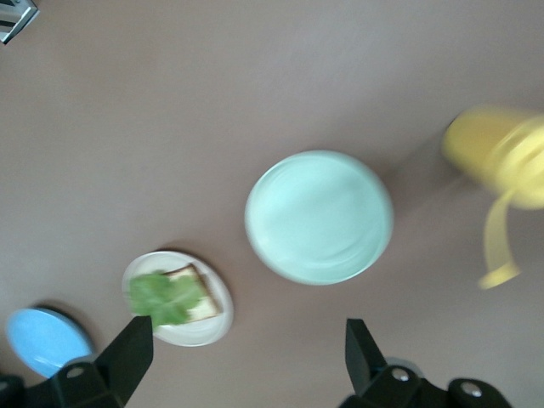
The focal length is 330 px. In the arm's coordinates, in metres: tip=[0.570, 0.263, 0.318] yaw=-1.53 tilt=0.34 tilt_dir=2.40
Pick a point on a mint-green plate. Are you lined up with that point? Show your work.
Mint-green plate: pixel (320, 210)
Going straight down, the gripper lands at: (318, 171)
Error right in the image ≈ 0.005 m
Error up in the image ≈ -0.058 m
Image right, in the arm's axes = (cos(yaw), sin(yaw)) = (cos(-1.53), sin(-1.53)) = (0.041, -0.999)
Image up, in the arm's axes = (-sin(yaw), cos(yaw)) = (0.999, 0.041)
Move = error right * image right + error up * image up = 0.005 * (0.041, -0.999) + (-0.058) * (0.999, 0.041) = (-0.058, -0.007) m
Target = tip + move = (0.570, 0.263) + (-0.058, -0.007) = (0.512, 0.256) m
Distance to move = sqrt((-0.058)^2 + (-0.007)^2) = 0.058 m
Lined up (within 0.02 m)? 0.058 >= 0.02, so no
